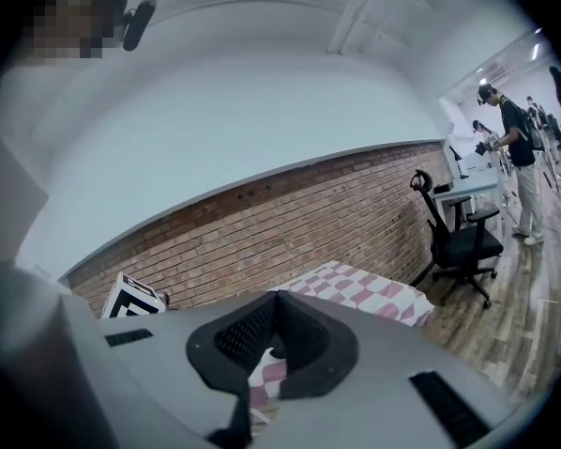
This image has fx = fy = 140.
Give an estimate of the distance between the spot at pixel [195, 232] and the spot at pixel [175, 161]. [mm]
457

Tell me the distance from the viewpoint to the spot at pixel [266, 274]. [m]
0.868

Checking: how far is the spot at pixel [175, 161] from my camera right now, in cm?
69.1

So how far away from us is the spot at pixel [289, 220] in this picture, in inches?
35.9

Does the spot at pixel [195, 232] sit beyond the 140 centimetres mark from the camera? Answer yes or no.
no

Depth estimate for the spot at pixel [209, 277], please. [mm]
816

